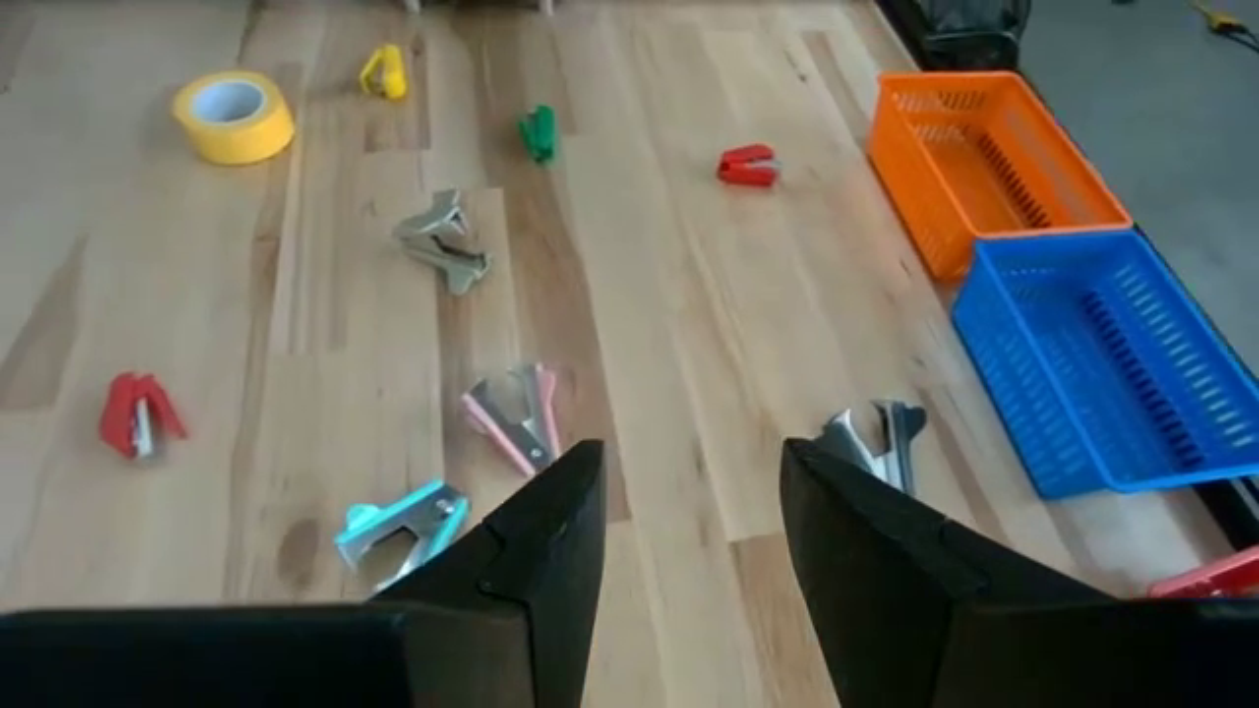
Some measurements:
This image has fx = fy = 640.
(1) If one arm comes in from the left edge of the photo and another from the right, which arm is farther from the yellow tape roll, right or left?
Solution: right
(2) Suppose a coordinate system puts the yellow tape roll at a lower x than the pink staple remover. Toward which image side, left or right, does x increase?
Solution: right
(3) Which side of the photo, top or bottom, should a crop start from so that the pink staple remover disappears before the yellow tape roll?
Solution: bottom
